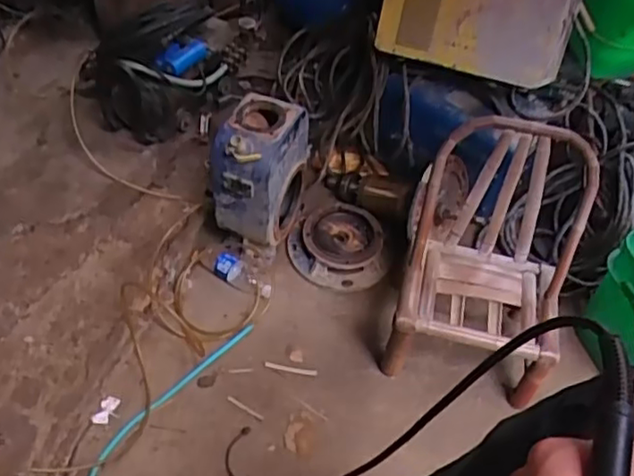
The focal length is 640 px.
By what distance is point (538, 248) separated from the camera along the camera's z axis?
5.497 feet

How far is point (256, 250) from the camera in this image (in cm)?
163.6

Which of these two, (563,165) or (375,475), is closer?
(375,475)

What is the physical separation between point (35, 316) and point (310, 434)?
71.2 cm

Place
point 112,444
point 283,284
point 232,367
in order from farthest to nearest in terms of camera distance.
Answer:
point 283,284
point 232,367
point 112,444

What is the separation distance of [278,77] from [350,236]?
2.303 feet

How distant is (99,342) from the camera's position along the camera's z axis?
1.481 m

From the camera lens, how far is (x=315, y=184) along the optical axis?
1824 millimetres

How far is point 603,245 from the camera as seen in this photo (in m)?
1.563

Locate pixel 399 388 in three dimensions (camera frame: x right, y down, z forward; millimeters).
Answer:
(185, 339, 1436)

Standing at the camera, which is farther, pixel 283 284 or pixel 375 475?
pixel 283 284

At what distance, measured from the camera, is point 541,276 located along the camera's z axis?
1.426 metres

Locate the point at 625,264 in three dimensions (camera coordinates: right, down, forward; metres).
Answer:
(0.658, 0.056, 1.361)

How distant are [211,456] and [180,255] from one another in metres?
0.524

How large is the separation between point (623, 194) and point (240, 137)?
94.7cm

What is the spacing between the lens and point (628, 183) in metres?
1.569

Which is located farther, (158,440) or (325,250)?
(325,250)

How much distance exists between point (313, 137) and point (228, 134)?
579 millimetres

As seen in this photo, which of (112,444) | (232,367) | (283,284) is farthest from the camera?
(283,284)

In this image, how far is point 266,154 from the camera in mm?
1383

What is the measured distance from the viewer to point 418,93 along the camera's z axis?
1599mm

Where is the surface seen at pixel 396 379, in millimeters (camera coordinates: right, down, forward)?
(183, 325, 1462)

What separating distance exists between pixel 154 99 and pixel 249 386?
0.881 m
